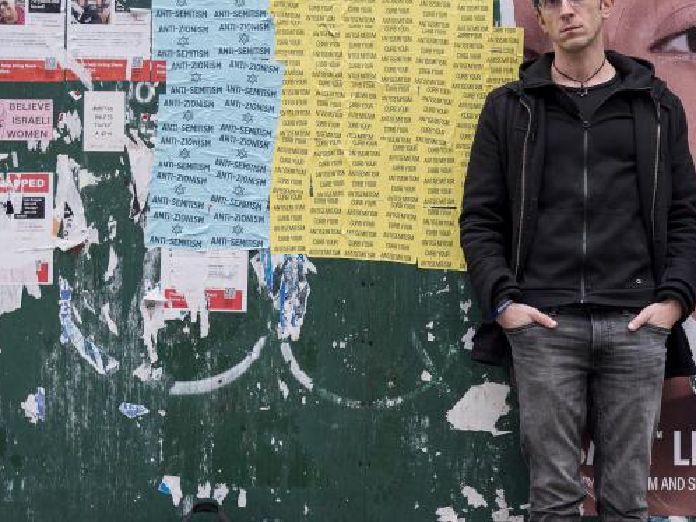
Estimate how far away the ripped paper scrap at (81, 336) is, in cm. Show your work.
Endpoints: (59, 278), (114, 371)
True span ≈ 36.6 cm
Span in the image = √((114 − 59)² + (371 − 278)²) = 108 px
Focal length ≈ 1060 px
Depth = focal length × true span / span in the image = 1060 × 36.6 / 108 = 359.2 cm
